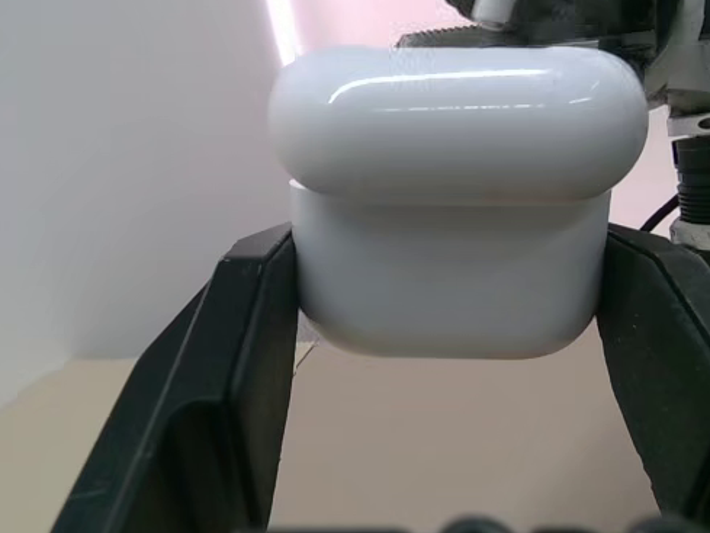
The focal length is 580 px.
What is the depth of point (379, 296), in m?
0.086
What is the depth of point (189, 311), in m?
0.069
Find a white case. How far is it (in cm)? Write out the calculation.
Pixel: (459, 208)
Opposite edges: (291, 202), (608, 204)
Size in the image = sqrt((608 - 291)**2 + (204 - 202)**2) = 317 px
Actual size ~ 4.7 cm
Distance from the camera = focal length * actual size / size in the image = 580 * 4.7 / 317 = 8.6 cm
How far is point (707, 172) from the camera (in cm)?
24.4
